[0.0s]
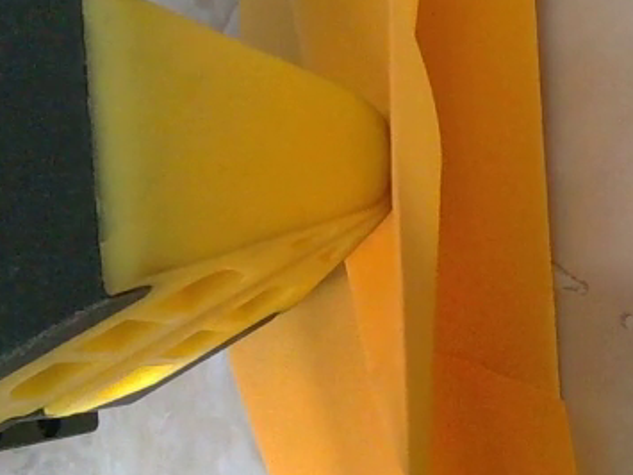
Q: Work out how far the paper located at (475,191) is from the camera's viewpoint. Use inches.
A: 3.8 in
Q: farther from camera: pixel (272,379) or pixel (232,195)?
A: pixel (272,379)
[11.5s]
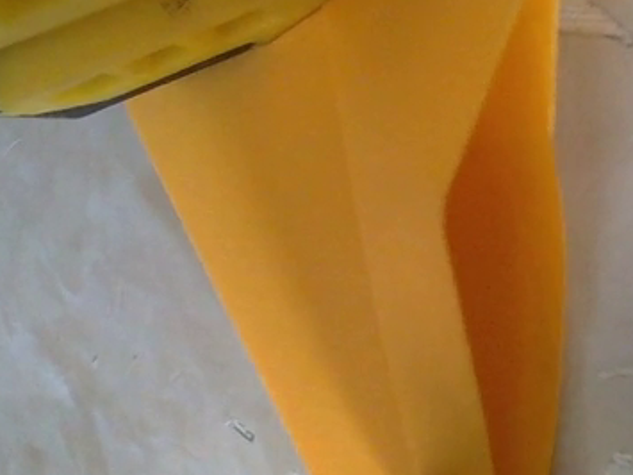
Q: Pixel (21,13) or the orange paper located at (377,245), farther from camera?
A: the orange paper located at (377,245)
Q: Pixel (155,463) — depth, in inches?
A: 5.6 in
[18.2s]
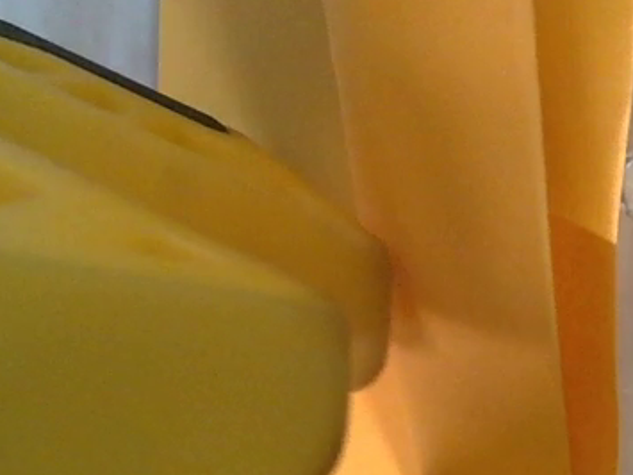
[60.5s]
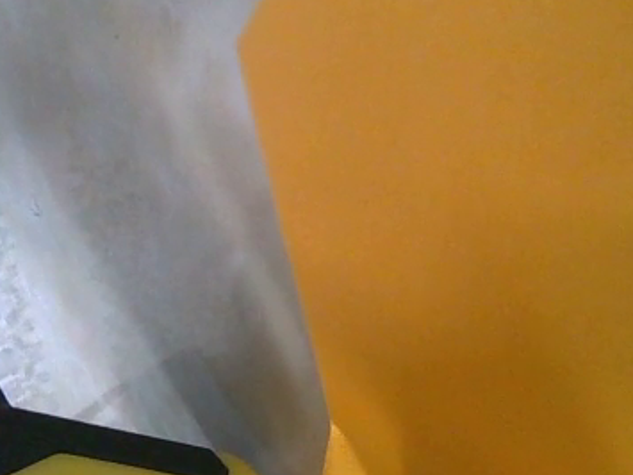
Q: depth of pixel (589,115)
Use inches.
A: 2.1 in
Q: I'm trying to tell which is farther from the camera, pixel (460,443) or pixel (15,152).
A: pixel (15,152)
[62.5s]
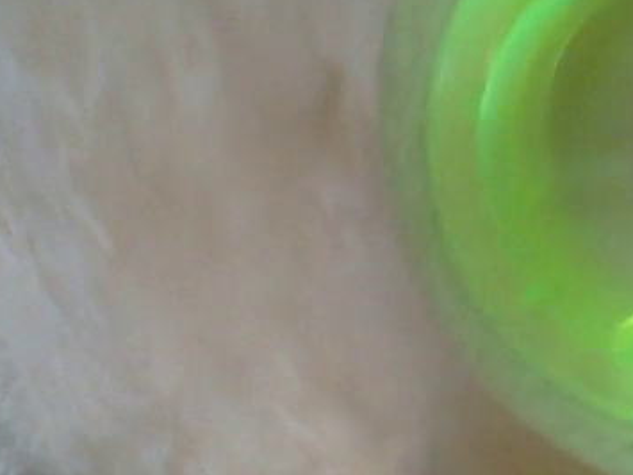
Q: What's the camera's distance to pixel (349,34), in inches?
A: 3.0 in
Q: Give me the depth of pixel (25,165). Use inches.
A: 6.9 in
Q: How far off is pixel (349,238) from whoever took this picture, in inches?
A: 3.4 in
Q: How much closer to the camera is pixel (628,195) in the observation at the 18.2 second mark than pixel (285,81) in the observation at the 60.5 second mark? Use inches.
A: 0.8 in
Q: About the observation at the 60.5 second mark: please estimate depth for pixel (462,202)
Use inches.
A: 2.7 in
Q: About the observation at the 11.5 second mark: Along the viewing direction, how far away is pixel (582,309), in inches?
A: 3.1 in
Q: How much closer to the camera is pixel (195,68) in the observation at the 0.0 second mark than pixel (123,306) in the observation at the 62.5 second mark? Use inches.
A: 2.9 in
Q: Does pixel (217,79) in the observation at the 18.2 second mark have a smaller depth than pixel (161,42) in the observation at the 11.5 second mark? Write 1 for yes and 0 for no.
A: 0
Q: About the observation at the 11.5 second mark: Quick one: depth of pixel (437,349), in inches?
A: 3.4 in
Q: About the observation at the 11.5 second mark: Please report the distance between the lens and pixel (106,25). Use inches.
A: 3.3 in
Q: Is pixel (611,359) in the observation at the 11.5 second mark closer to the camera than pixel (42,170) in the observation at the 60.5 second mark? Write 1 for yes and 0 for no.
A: 1
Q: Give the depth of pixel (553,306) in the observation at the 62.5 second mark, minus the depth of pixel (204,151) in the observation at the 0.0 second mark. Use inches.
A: -0.9 in
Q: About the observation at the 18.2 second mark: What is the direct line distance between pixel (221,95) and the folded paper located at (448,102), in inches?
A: 2.2 in
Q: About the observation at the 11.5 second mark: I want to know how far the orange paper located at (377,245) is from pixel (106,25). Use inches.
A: 1.6 in
